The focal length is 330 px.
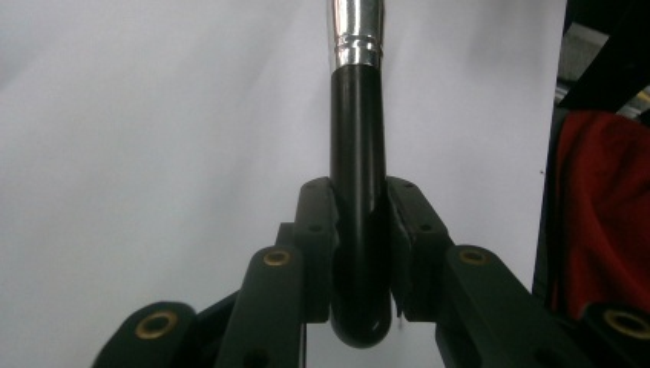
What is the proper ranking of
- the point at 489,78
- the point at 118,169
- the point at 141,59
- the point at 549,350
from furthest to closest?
the point at 489,78 → the point at 141,59 → the point at 118,169 → the point at 549,350

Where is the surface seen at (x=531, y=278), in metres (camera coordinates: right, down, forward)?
(0.103, 0.047, 0.165)

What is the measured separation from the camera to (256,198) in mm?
158

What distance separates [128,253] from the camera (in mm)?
139

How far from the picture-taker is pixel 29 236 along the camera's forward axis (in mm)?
136

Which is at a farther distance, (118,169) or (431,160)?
(431,160)

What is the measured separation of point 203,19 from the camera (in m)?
0.201

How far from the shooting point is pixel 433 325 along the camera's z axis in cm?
14.6

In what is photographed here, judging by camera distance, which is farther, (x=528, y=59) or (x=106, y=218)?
(x=528, y=59)

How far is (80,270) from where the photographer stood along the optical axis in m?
0.134

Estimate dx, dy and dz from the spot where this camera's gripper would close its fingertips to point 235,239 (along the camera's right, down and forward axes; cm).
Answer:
(-5.0, 1.8, 3.5)

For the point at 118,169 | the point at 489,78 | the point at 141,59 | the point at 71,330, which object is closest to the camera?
the point at 71,330

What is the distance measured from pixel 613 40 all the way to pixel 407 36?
33.7cm

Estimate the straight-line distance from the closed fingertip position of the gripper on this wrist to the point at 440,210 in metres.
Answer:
0.077

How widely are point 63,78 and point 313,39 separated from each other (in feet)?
0.452

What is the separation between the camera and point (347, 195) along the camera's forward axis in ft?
0.294

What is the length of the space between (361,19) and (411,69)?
5.13 inches

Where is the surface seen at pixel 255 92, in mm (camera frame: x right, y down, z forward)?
(-39, -51, 184)

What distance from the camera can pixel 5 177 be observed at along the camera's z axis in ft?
0.473

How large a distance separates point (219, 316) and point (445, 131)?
0.550 feet

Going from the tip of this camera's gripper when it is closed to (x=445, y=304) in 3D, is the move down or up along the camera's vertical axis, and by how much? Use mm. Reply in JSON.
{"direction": "down", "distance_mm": 18}

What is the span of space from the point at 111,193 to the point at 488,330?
157 millimetres

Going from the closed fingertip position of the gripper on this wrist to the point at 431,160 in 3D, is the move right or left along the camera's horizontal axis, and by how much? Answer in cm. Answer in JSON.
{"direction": "right", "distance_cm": 4.9}

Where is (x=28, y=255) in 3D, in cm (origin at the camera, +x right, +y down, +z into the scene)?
(-12.0, 2.9, 13.3)

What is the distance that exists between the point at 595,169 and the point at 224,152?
0.968 feet

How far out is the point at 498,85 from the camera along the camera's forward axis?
0.715 feet

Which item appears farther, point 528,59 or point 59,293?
point 528,59
